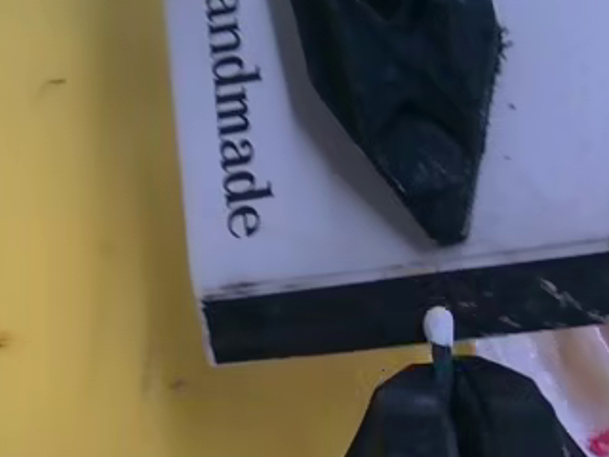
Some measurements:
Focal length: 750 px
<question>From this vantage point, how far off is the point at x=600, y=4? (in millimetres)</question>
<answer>It's about 107 millimetres away.</answer>
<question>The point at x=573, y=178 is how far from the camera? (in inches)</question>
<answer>4.1 inches, roughly.</answer>
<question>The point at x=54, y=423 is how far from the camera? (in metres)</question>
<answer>I'd say 0.155 metres.</answer>
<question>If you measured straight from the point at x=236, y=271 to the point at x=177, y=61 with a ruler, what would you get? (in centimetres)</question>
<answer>Roughly 3.7 centimetres.</answer>
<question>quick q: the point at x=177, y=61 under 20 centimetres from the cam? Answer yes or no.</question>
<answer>yes</answer>
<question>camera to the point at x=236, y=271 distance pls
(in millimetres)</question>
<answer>Close to 120 millimetres.</answer>
